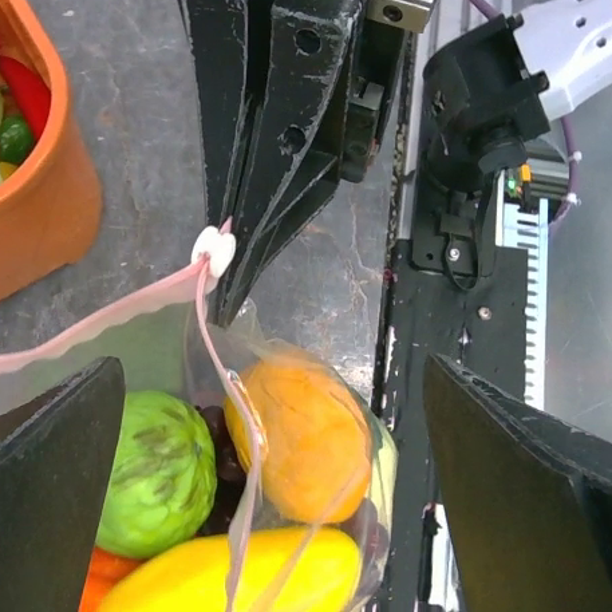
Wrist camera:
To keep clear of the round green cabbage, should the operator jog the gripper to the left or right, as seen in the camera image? Right
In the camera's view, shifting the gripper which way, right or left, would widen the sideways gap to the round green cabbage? Right
